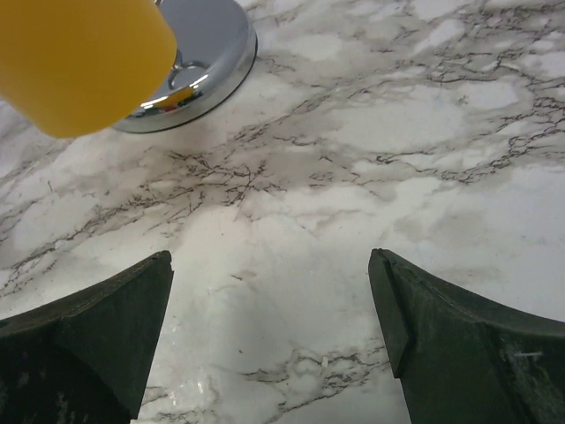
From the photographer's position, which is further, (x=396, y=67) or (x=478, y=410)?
(x=396, y=67)

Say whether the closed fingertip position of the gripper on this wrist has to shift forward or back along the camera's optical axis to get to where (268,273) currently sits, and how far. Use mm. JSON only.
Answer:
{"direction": "forward", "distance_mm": 35}

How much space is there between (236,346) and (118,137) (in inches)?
7.46

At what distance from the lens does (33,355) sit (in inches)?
2.71

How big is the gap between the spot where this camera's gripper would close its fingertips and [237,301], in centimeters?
4.5

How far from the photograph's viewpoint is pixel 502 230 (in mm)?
165

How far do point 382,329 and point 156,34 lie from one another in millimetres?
162

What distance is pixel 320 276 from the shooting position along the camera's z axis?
0.578ft

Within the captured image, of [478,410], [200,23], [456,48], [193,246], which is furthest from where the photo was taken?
[200,23]

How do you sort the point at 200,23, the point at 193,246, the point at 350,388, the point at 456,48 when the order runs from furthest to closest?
the point at 200,23 > the point at 456,48 > the point at 193,246 > the point at 350,388

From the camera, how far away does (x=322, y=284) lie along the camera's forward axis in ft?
0.570

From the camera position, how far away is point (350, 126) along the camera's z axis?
217 millimetres

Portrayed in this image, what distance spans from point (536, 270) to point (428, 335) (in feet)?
0.313

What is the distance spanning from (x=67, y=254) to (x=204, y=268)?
0.100 meters

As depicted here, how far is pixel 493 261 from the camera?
0.524 ft

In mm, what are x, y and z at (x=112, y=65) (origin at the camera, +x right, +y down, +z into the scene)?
(-71, -61, 140)

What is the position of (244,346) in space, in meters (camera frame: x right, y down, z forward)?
(-0.020, 0.065, 0.169)

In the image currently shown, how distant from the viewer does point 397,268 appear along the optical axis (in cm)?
12.0

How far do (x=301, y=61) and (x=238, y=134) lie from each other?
77mm

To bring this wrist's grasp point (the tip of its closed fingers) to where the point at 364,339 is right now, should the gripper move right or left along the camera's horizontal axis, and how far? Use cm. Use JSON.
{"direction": "right", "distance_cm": 4.2}

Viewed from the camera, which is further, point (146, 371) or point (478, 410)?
point (146, 371)

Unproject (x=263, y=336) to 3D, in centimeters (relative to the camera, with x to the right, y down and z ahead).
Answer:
(-1.1, 6.0, 16.9)

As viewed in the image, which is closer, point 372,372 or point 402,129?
point 372,372

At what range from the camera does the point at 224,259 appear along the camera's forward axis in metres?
0.194

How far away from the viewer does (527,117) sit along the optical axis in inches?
7.51

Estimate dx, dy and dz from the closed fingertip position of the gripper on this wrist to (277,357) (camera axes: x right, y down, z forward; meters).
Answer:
(0.002, 0.048, 0.014)

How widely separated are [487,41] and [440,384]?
22.8 centimetres
